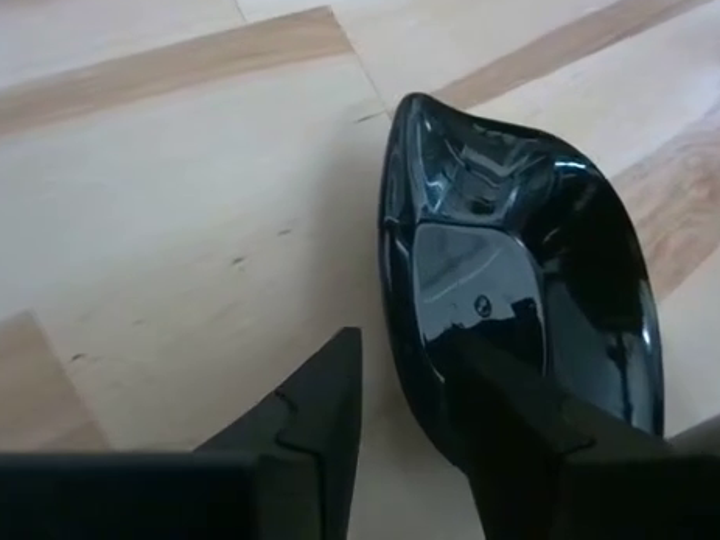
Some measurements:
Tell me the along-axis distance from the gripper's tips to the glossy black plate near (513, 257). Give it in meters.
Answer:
0.03
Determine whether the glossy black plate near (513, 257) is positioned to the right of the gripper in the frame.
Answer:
yep
